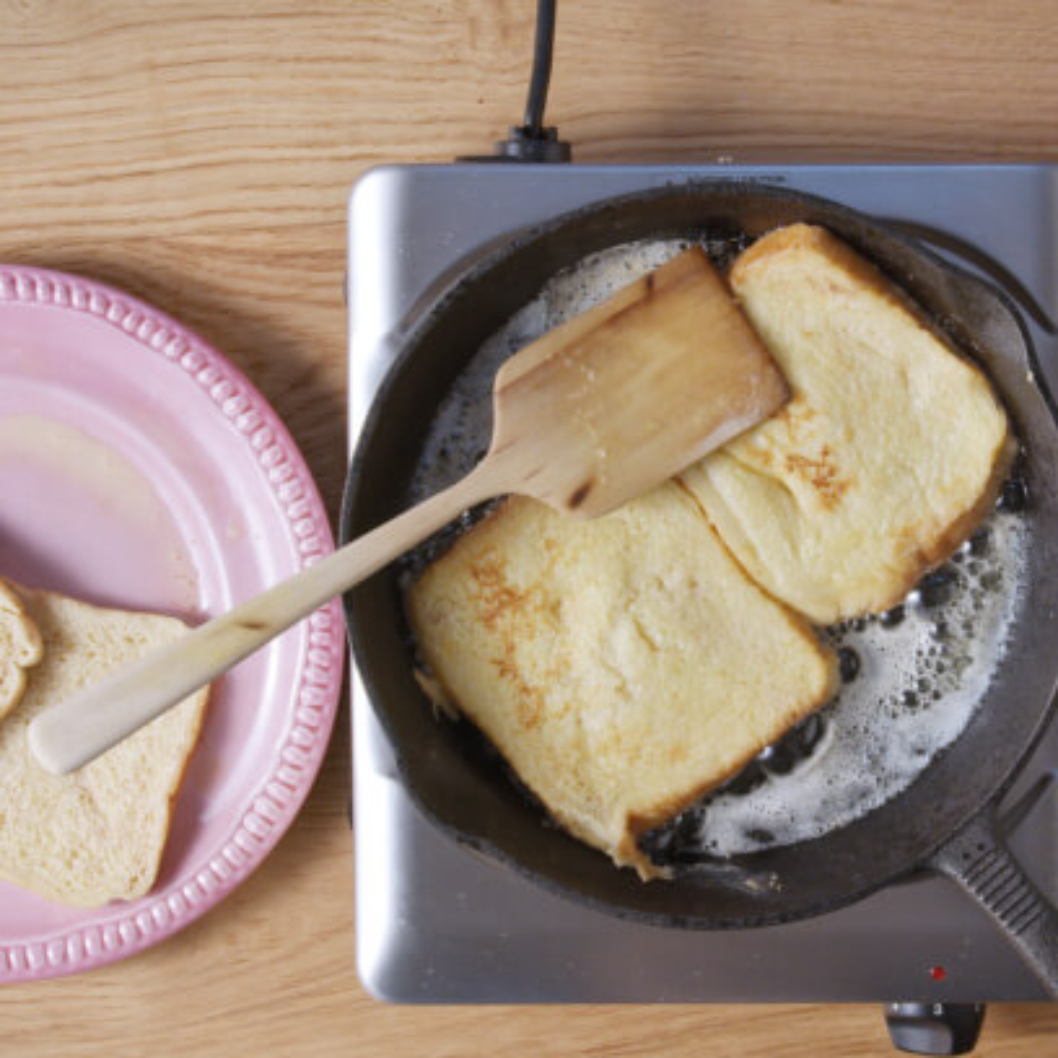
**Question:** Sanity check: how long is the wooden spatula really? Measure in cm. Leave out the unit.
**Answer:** 28.2

